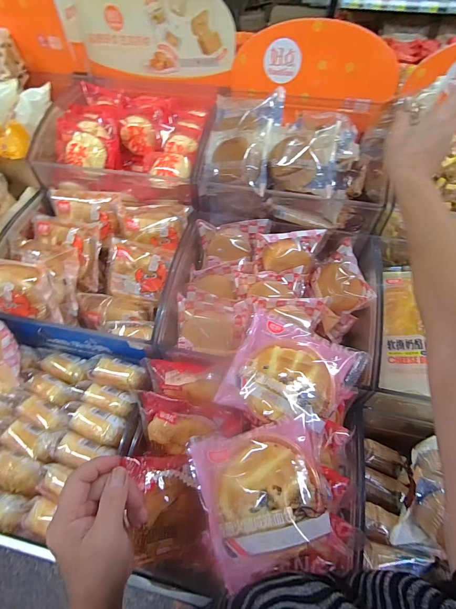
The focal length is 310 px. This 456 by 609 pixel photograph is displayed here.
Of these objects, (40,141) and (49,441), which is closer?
(49,441)

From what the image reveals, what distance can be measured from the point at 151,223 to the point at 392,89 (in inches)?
18.91

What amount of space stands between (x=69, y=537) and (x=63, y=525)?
0.010m

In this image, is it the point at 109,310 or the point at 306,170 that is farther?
the point at 109,310

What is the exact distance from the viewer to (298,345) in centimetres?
39.0

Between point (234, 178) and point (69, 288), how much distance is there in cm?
31.6

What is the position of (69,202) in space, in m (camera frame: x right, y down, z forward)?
(-0.279, -0.180, 0.539)

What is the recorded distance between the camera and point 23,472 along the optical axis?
40.1 centimetres

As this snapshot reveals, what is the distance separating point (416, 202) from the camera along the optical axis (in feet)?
1.136

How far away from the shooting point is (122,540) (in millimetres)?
261

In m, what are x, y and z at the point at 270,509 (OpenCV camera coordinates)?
(0.041, 0.195, 0.291)

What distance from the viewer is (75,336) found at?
1.605 ft

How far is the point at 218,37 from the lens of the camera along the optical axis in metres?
0.536

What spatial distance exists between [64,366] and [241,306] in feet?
0.991

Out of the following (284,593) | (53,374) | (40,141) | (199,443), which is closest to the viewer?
(284,593)

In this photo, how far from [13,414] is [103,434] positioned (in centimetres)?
15.0

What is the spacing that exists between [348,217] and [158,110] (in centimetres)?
40.0

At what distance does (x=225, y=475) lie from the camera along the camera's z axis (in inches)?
12.60

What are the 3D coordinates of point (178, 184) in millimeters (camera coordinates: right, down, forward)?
(-83, -203, 520)

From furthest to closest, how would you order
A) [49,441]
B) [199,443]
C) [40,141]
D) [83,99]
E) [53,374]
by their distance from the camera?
1. [83,99]
2. [40,141]
3. [53,374]
4. [49,441]
5. [199,443]

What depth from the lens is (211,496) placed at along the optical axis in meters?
0.316

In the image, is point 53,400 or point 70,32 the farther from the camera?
point 70,32

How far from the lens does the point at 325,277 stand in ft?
1.633
